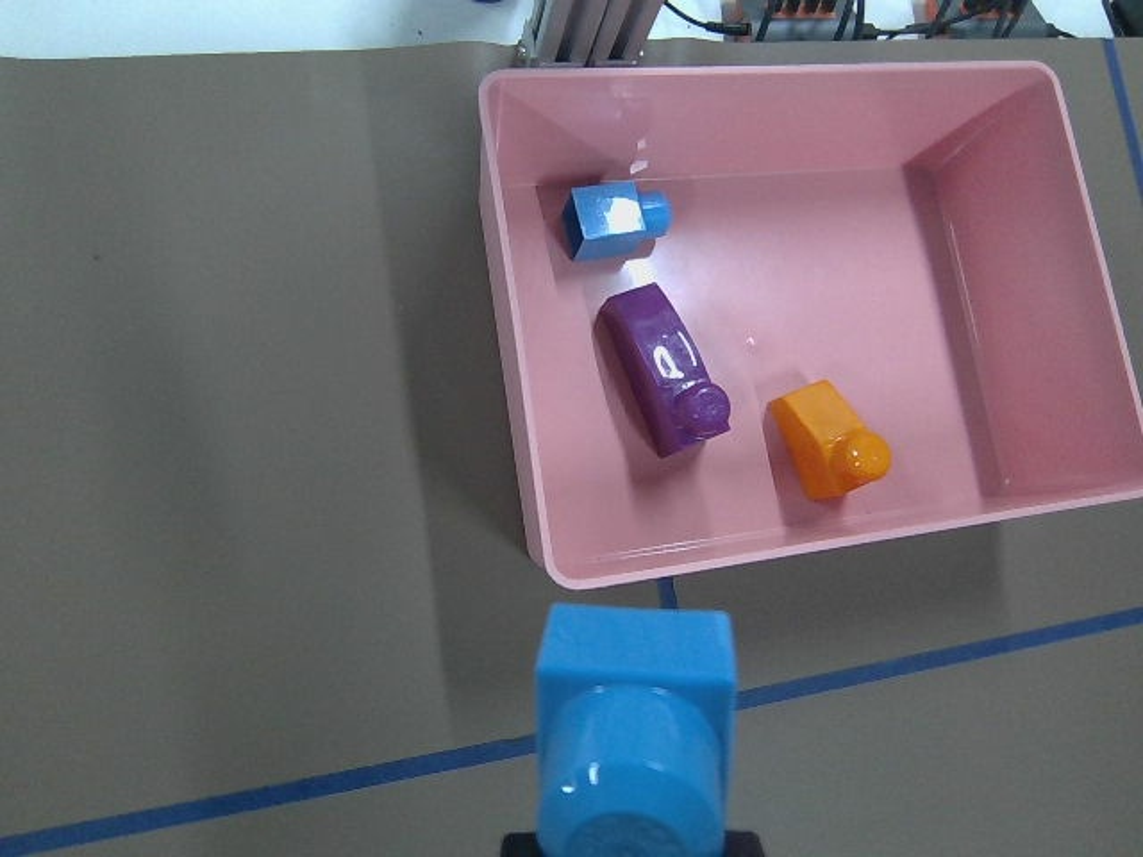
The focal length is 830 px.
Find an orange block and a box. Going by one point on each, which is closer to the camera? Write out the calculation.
Orange block: pixel (840, 456), depth ≈ 45.0 cm
Box: pixel (883, 236), depth ≈ 53.2 cm
Compare the depths: 45.0 < 53.2
Closer: orange block
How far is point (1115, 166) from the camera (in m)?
0.585
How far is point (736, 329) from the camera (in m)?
0.501
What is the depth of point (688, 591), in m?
0.468
